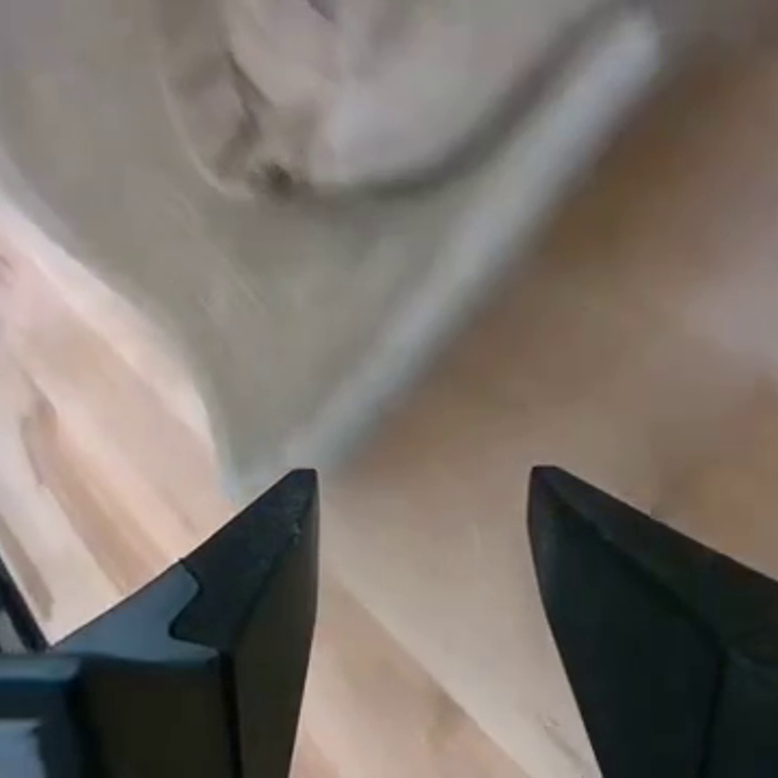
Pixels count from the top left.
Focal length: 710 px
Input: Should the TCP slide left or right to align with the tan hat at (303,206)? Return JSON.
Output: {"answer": "left"}
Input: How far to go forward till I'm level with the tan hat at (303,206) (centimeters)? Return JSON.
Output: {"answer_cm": 7.7}
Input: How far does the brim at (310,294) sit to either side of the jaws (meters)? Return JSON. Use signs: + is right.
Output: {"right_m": -0.025}
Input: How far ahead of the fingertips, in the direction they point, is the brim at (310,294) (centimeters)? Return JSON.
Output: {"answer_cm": 7.2}
